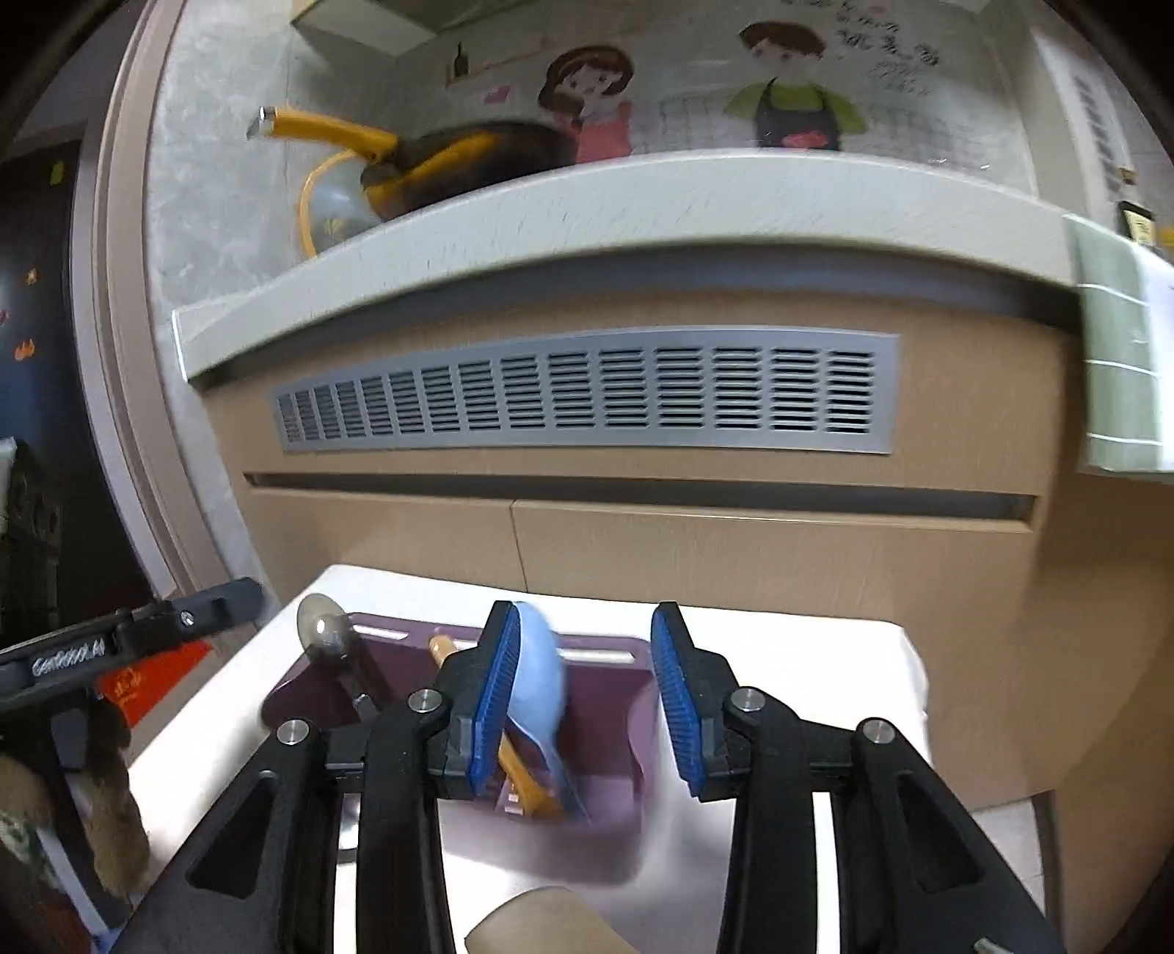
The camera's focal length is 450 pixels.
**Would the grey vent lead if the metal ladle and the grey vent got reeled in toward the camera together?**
no

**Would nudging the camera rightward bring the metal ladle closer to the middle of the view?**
no

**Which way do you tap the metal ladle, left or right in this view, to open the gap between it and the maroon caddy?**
left

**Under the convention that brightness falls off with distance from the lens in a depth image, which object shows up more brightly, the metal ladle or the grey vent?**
the metal ladle

